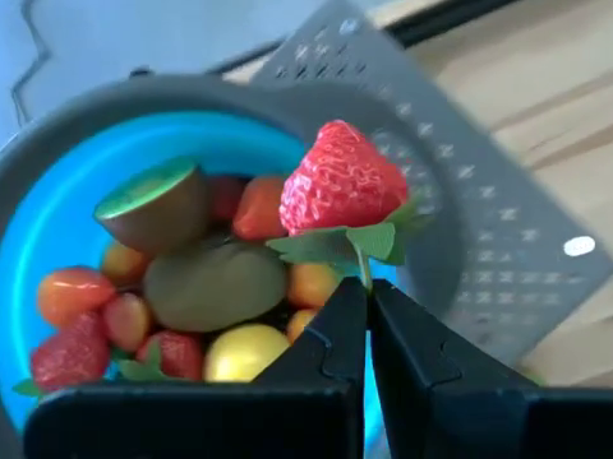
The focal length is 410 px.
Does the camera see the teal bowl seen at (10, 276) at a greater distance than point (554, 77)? no
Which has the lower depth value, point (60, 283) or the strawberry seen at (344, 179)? the strawberry seen at (344, 179)
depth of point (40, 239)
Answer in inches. approximately 7.6 inches
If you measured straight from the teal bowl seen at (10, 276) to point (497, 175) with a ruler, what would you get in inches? approximately 9.4 inches
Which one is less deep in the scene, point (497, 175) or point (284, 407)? point (284, 407)
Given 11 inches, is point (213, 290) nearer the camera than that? yes
